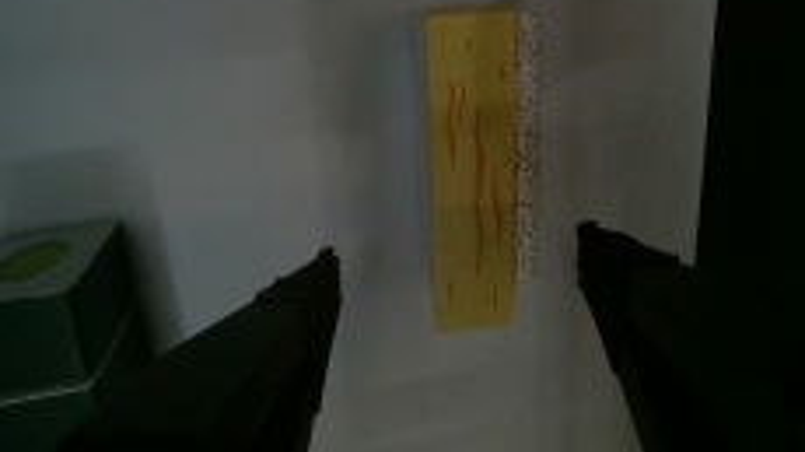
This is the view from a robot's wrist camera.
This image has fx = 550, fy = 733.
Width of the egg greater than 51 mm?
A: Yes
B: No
B
